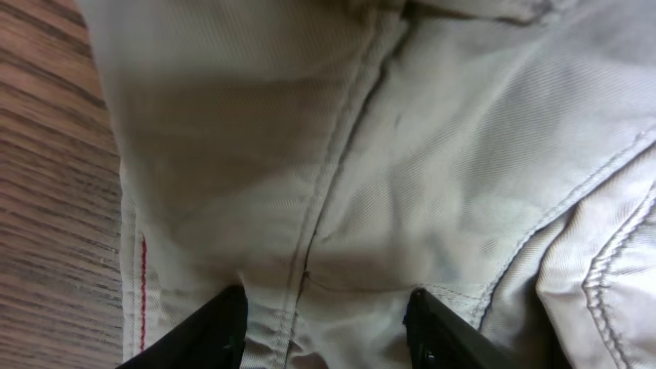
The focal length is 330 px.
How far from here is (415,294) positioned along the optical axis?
90mm

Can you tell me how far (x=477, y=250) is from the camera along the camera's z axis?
107 millimetres

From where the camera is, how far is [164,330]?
103 millimetres

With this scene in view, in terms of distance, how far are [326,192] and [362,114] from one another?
0.077ft

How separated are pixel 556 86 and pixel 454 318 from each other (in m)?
0.070

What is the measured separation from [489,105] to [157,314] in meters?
0.116

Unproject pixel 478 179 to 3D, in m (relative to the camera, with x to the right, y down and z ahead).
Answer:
(0.044, -0.002, 0.098)

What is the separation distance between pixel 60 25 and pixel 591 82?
5.31 inches

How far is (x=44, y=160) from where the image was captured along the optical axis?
8.2 centimetres

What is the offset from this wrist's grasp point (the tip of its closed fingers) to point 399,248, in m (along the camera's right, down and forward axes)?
(0.022, -0.014, 0.007)

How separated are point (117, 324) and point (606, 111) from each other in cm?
15.9

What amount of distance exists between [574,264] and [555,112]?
5.8 centimetres

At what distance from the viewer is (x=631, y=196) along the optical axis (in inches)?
4.26

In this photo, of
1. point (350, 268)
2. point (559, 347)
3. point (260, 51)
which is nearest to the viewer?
point (260, 51)

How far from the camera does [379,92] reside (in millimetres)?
87

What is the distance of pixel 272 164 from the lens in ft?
0.295

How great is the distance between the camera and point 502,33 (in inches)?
3.39

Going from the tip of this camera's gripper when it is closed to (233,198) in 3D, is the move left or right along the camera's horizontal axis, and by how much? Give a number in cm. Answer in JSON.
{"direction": "left", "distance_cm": 2.5}

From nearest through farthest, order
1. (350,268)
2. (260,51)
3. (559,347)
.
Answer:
(260,51) → (350,268) → (559,347)

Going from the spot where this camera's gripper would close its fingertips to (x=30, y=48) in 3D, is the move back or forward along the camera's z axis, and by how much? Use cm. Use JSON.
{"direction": "back", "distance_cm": 2.1}

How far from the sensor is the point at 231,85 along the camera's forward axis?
0.270 ft

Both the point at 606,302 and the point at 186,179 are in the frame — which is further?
the point at 606,302

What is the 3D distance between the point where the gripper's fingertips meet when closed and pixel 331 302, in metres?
0.012

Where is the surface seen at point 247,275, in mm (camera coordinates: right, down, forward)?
(-25, 27, 100)

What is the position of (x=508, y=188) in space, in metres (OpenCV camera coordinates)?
(0.054, 0.001, 0.100)

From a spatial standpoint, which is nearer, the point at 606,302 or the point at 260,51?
the point at 260,51

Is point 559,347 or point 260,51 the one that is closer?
point 260,51
